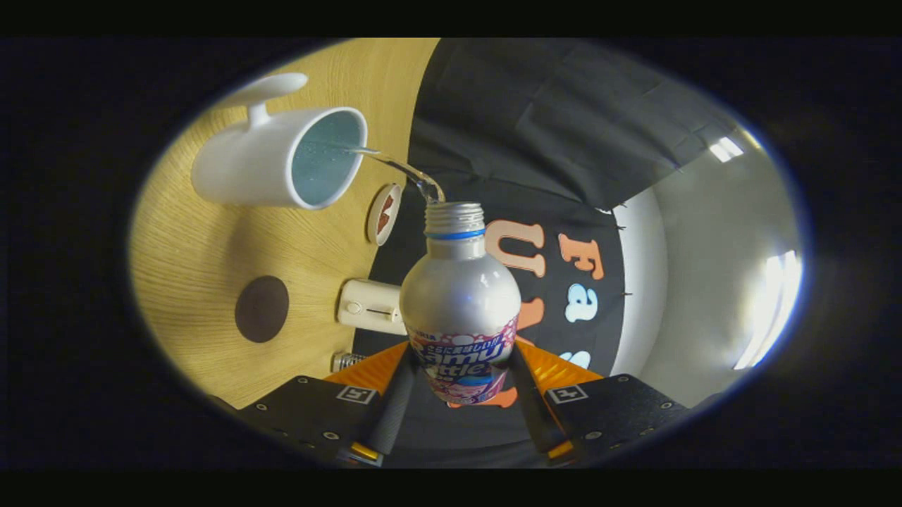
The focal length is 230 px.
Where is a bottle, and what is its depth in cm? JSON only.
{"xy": [459, 287], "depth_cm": 10.0}
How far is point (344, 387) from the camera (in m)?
0.08
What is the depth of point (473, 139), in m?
0.74
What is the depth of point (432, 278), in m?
0.10
